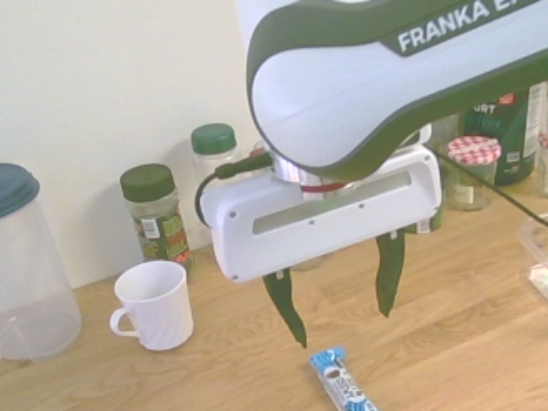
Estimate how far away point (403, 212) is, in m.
0.567
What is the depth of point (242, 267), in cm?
52.9
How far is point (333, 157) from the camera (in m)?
0.351
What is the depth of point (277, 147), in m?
0.366
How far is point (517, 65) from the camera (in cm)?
28.6
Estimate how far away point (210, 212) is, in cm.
50.9
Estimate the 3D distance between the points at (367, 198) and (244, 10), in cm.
17.6
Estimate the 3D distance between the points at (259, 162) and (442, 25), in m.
0.240
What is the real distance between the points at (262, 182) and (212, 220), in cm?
5.0
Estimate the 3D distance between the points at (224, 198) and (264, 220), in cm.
3.7
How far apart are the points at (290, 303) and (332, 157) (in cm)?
24.4
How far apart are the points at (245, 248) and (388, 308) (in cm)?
17.0
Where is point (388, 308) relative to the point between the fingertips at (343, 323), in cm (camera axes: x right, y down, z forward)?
4.3, -1.5, -0.2
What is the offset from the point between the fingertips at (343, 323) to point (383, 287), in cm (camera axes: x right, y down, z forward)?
3.8, -3.5, -1.9
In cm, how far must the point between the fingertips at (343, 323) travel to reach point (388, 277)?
6.5
